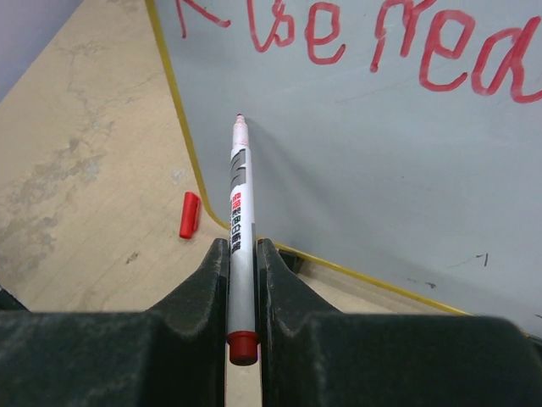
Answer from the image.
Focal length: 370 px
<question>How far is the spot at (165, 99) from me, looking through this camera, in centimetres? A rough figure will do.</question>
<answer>That's 40 cm.</answer>
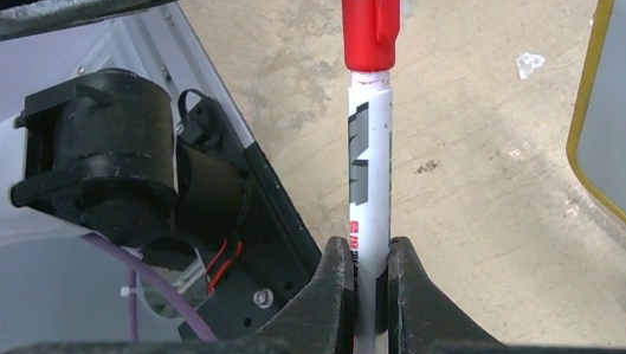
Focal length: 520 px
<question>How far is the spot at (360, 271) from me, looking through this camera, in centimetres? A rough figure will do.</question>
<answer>That's 12 cm.</answer>
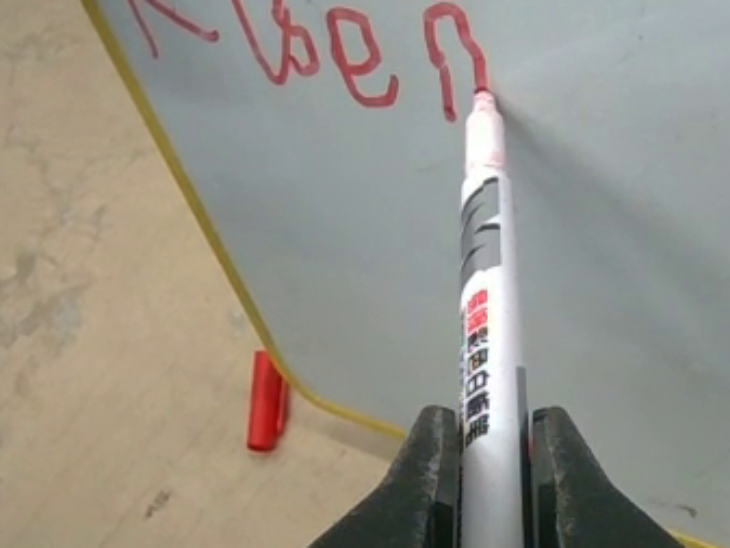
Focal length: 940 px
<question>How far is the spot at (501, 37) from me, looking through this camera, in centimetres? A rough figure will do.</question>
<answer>That's 19 cm.</answer>
